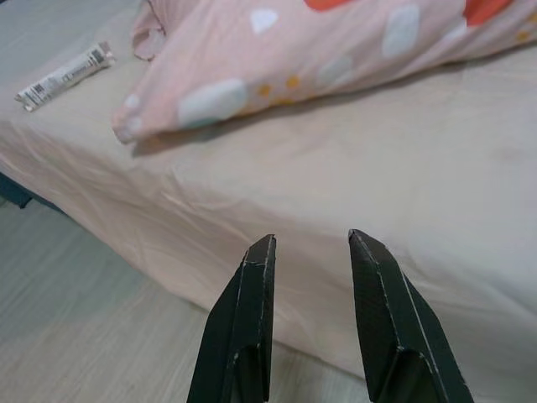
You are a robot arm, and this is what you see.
The longest measurement of the white wrapper is around 5.4 inches.
The white wrapper appears at a camera distance of 19.0 inches.
